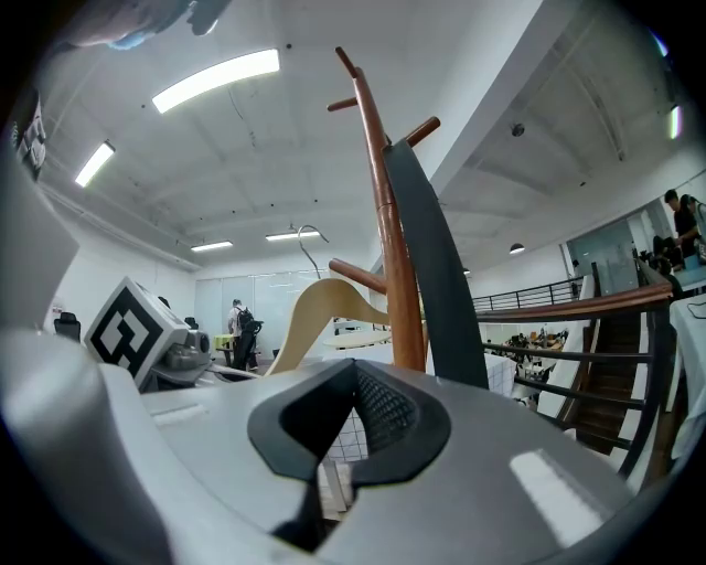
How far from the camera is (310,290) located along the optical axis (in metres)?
0.165

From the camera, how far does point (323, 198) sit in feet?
11.439

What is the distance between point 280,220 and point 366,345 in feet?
12.715

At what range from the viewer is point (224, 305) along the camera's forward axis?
4.004 meters

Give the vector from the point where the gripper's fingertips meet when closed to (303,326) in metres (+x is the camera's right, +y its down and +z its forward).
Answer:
(-0.044, -0.006, 0.049)

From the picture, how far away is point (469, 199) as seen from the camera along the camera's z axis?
127.55 inches

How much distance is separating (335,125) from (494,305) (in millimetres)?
6714

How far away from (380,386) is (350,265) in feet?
0.485

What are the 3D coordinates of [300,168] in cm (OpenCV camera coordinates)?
(-101.6, -202.4, 263.8)

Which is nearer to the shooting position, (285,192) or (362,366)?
(362,366)

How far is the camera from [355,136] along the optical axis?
7.020 ft

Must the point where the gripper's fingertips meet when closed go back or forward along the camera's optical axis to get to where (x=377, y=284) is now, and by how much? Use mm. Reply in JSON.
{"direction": "forward", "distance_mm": 72}

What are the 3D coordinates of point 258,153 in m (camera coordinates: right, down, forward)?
(-1.635, -2.096, 2.165)

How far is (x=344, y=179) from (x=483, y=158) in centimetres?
265.2

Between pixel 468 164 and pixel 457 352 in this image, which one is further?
pixel 468 164

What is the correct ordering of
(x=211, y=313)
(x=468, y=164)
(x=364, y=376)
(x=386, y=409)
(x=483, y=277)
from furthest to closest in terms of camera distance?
(x=483, y=277), (x=211, y=313), (x=468, y=164), (x=364, y=376), (x=386, y=409)

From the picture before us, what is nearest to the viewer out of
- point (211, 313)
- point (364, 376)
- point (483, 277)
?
point (364, 376)

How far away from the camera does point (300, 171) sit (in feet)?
8.907

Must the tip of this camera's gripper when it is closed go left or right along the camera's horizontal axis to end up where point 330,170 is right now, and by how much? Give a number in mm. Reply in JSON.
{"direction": "left", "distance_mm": 475}

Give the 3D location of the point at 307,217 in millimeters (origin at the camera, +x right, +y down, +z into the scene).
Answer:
(-1279, -1591, 4115)

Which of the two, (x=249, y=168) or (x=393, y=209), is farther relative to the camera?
(x=249, y=168)

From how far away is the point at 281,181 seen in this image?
9.389 ft

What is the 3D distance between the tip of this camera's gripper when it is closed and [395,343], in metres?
0.061

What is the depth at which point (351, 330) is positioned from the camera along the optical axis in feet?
15.643

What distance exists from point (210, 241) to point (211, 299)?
71.23 inches

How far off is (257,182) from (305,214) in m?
1.411

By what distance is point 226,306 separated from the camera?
4003 millimetres
